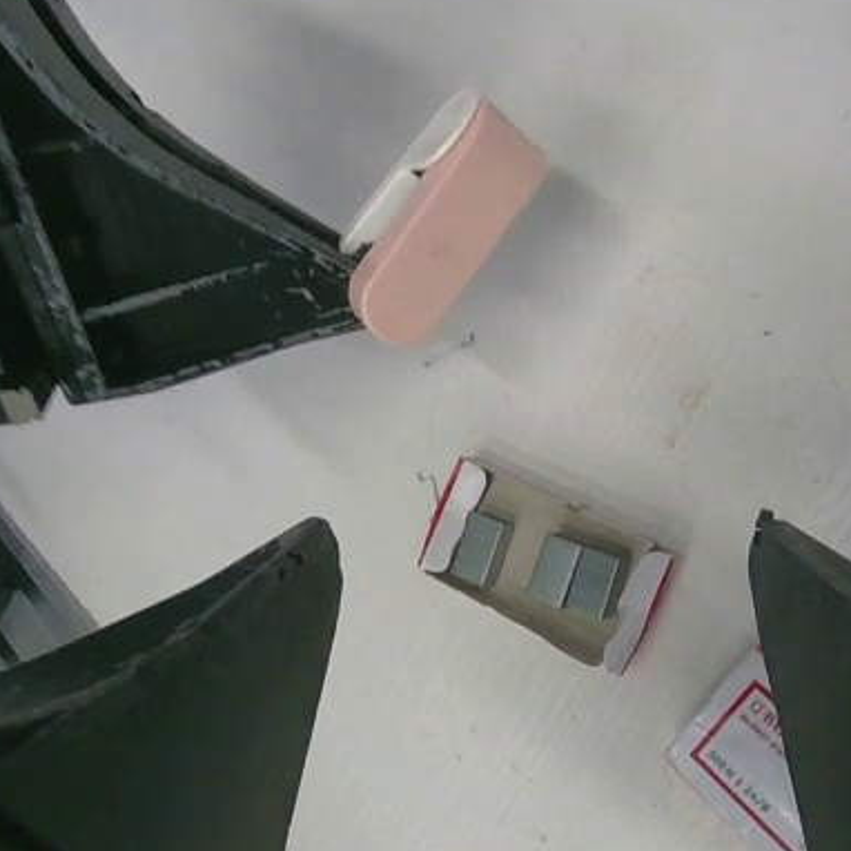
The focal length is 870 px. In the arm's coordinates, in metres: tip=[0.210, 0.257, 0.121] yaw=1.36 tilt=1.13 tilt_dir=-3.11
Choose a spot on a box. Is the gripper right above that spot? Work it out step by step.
Box: pixel (573, 575)
Going straight down, the gripper lands at: (723, 563)
Offset right in the image ~ -0.043 m
Offset up in the image ~ -0.004 m
Image right, in the arm's axes = (cos(yaw), sin(yaw)) = (cos(1.36), sin(1.36)) = (0.209, 0.978)
Image up, in the arm's axes = (-sin(yaw), cos(yaw)) = (-0.978, 0.209)
Move = offset right * image right + offset up * image up = -0.043 * (0.209, 0.978) + (-0.004) * (-0.978, 0.209) = (-0.005, -0.043) m
New position = tip + move = (0.210, 0.257) + (-0.005, -0.043) = (0.205, 0.214) m
Distance to move = sqrt((-0.005)**2 + (-0.043)**2) = 0.043 m
Lined up (within 0.02 m)? 0.043 >= 0.02, so no
